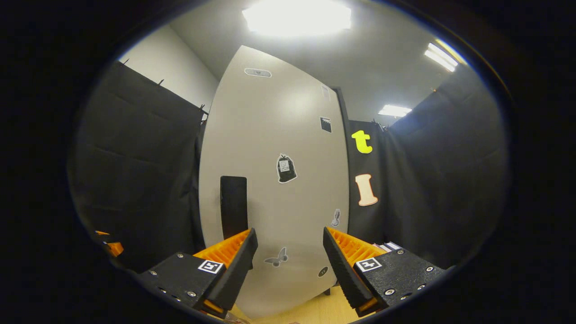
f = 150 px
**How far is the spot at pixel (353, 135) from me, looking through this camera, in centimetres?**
about 120.3 cm

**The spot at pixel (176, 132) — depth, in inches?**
about 30.1 in

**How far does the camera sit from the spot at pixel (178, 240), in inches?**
about 23.0 in

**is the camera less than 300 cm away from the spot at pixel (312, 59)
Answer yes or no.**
yes

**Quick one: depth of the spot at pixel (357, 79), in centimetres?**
about 175.6 cm

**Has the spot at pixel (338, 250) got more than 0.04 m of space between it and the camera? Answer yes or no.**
yes

